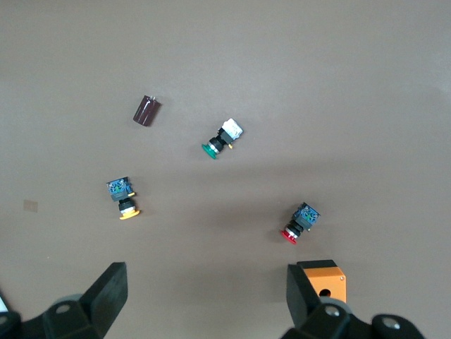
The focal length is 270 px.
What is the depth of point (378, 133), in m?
0.516
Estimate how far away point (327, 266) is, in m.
0.541
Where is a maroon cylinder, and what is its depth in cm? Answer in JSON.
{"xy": [149, 106], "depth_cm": 49.8}
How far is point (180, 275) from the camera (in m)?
0.575
